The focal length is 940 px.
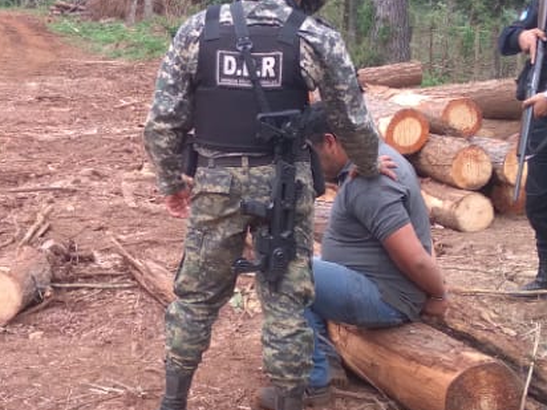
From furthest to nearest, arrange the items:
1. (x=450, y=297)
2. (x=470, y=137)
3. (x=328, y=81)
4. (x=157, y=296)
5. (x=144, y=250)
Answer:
(x=470, y=137) > (x=144, y=250) > (x=157, y=296) > (x=450, y=297) > (x=328, y=81)

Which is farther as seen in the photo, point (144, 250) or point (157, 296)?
point (144, 250)

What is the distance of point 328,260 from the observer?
432 centimetres

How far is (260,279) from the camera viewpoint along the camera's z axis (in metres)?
3.83

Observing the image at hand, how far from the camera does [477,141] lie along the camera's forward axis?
820 centimetres

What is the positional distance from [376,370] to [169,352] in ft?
3.25

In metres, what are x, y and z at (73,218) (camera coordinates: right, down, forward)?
(-1.60, 0.11, 7.41)

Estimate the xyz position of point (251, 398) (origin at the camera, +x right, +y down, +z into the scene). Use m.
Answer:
(-0.11, 0.89, 4.38)

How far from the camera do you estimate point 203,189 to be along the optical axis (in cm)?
368

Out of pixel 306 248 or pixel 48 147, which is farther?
pixel 48 147

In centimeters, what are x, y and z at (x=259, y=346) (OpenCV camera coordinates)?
(-8, 75, 504)

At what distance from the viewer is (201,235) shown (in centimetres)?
373

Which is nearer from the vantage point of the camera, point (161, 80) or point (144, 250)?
point (161, 80)

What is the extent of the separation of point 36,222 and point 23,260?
1.60m

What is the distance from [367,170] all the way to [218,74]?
0.75m

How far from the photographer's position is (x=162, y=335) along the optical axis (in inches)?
203

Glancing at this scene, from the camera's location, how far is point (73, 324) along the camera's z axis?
526cm

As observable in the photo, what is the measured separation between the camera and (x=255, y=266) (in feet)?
12.3

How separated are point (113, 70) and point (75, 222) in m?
14.3

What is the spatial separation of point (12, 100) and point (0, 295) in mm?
10426

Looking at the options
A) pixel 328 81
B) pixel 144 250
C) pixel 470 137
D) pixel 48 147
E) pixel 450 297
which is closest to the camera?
pixel 328 81

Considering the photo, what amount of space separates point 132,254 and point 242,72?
2.90 m

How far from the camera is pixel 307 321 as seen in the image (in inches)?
155
